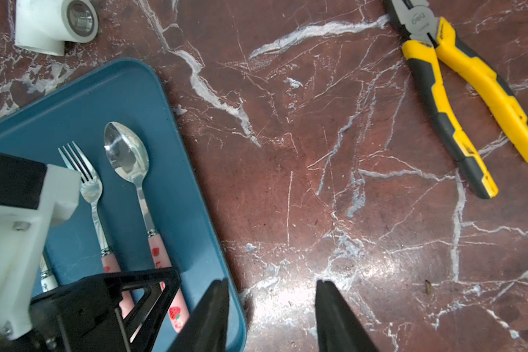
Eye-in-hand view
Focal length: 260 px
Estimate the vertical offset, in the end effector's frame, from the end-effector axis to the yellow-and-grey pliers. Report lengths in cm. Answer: 6.9 up
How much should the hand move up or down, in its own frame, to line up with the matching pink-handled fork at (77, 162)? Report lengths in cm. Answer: 3.2 down
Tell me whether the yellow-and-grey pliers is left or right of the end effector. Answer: right
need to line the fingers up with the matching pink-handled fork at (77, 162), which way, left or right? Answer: left
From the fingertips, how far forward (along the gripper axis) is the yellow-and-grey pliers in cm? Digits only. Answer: 14.3
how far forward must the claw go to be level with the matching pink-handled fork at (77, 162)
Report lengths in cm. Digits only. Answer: 14.9
